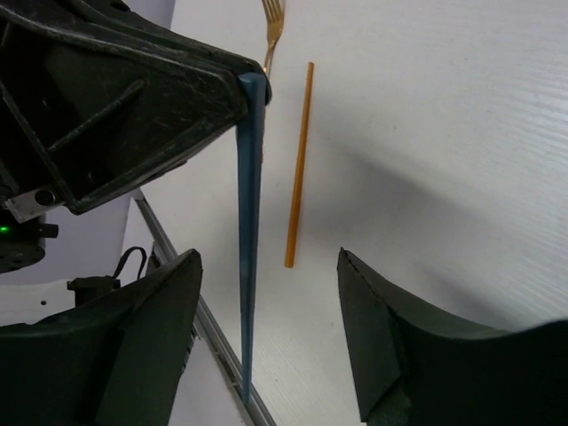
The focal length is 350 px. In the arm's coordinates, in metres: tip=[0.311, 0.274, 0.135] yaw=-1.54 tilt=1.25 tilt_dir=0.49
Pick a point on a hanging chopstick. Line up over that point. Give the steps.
Hanging chopstick: at (248, 222)
Spot straight below the gripper: (423, 260)
Offset right in the picture ~ 0.018 m (measured in the arm's xy plane; from this camera angle, the point appears left of the landing spot)
Offset up in the picture ~ 0.011 m
Picture right, in the arm's axes = (cos(yaw), sin(yaw)) = (cos(-1.54), sin(-1.54)) = (0.031, -1.000)
Picture up, in the arm's axes = (-sin(yaw), cos(yaw)) = (1.000, 0.031)
Move = offset right * picture right + offset up * picture up = 0.018 * (0.031, -1.000) + 0.011 * (1.000, 0.031) = (0.012, -0.018) m
Goal = tip + move = (0.311, 0.274) + (0.012, -0.018) = (0.323, 0.256) m
Length of the move = sqrt(0.012**2 + (-0.018)**2) = 0.022 m
Lined up before the move (within 0.02 m)? 0.022 >= 0.02, so no
